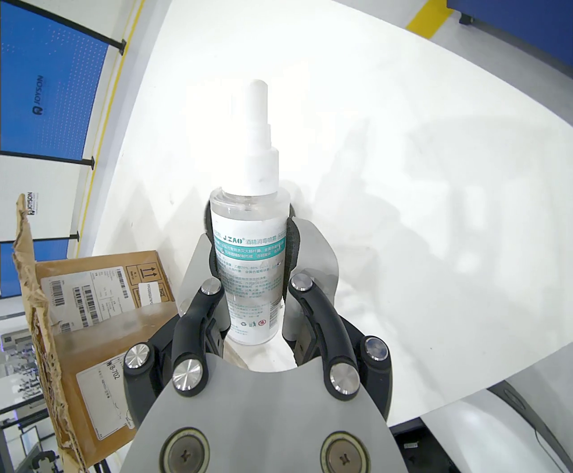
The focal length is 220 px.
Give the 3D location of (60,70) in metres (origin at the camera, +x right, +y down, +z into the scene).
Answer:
(-2.016, -1.508, 1.851)

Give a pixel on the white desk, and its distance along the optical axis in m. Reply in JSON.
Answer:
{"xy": [403, 178], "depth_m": 0.153}

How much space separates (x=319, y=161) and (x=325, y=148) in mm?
12

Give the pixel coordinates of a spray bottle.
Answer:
[247,211]

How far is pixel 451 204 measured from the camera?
0.138 m

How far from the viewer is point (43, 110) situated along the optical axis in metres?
1.980

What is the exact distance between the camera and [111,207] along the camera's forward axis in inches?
19.03

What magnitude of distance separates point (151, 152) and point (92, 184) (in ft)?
10.144

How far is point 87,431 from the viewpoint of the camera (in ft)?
0.653

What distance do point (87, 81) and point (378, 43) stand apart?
3.059 metres

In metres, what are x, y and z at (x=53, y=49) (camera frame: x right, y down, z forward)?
(-1.967, -1.621, 1.703)

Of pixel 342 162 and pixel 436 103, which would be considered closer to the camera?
pixel 436 103

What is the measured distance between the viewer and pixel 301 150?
20.0 centimetres

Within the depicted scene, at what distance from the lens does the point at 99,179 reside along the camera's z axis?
8.097ft

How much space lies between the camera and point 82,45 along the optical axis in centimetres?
181.9

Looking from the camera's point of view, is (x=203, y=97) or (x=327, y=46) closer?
(x=327, y=46)

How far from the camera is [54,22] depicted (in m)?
1.574

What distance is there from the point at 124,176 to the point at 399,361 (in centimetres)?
53.1
